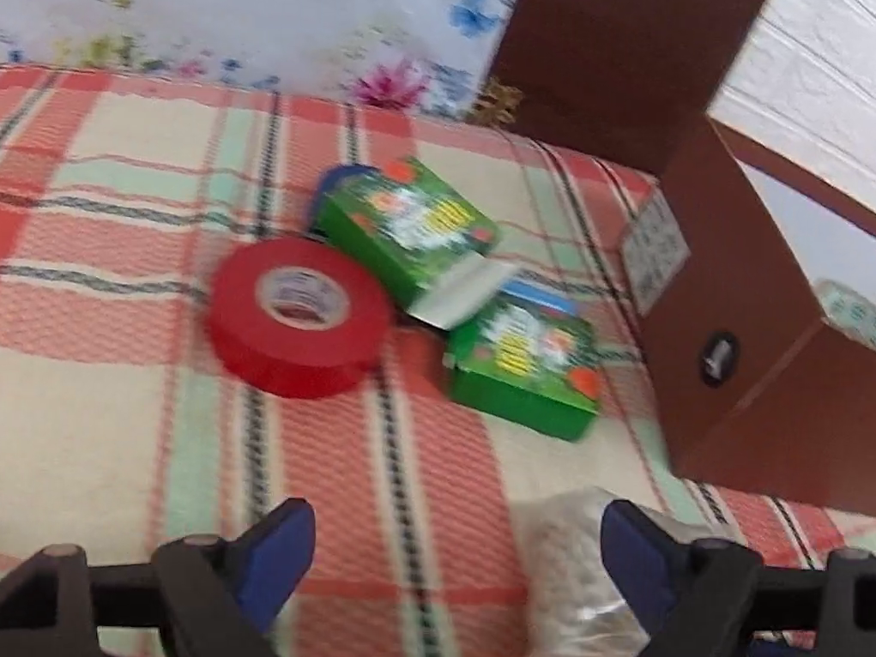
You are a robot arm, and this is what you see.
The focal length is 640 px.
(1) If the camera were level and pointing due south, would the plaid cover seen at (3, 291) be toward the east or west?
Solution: east
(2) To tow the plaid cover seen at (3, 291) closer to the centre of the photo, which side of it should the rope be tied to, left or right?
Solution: right
